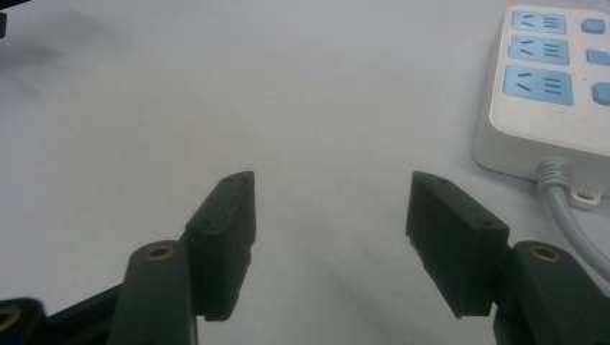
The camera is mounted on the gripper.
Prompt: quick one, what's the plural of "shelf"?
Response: The plural of "shelf" is "shelves".

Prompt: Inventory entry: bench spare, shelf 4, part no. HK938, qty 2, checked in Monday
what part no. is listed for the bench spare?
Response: HK938

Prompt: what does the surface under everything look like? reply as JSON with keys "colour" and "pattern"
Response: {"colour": "pale grey", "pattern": "plain"}

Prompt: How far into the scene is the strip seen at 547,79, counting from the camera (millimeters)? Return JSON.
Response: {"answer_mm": 180}

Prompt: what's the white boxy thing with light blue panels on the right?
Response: a power strip

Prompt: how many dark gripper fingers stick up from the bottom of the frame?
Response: two

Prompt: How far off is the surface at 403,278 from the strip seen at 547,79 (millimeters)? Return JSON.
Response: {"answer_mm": 145}

